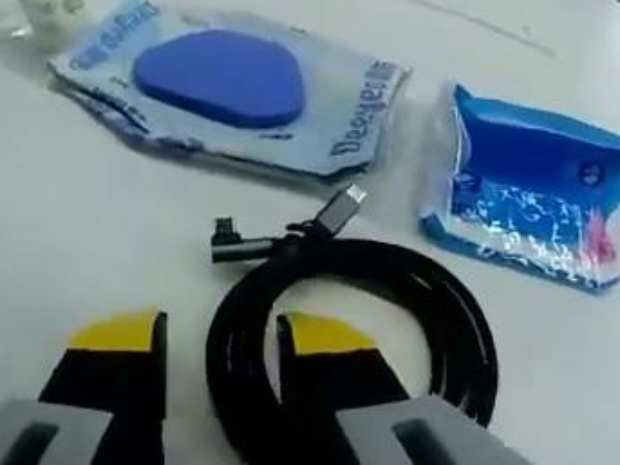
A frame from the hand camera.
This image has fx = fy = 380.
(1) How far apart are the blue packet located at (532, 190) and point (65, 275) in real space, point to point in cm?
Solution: roughly 23.1 centimetres
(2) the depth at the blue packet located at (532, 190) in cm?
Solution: roughly 18.4 centimetres
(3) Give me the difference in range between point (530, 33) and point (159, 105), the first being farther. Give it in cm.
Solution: roughly 13.4 centimetres
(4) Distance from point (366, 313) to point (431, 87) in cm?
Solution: roughly 16.7 centimetres
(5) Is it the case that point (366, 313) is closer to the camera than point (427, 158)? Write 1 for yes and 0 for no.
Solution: 1
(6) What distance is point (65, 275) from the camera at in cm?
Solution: roughly 13.8 centimetres
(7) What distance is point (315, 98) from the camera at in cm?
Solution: roughly 20.5 centimetres
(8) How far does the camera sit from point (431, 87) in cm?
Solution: roughly 24.0 centimetres
